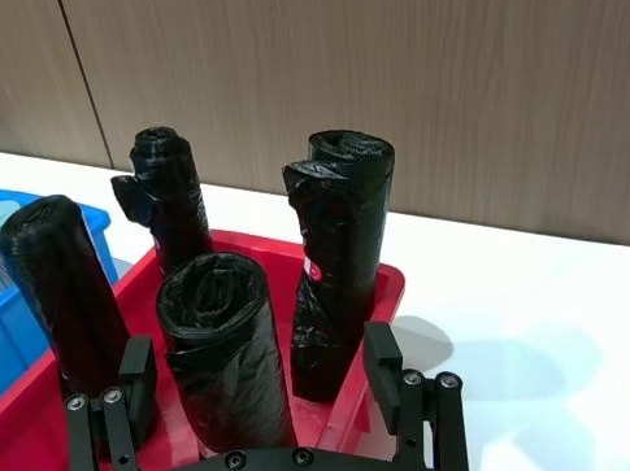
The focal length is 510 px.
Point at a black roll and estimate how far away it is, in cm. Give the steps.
Pixel: (213, 302)
Edges: (169, 364), (276, 344)
Size in pixels = √((276 − 169)² + (364 − 344)²) = 109 px
Real size ≈ 4.0 cm
Distance = focal length × real size ÷ size in pixels = 510 × 4.0 ÷ 109 = 18.7 cm
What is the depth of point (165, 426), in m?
0.330
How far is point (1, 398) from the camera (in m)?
0.276
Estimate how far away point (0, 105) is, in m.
0.718
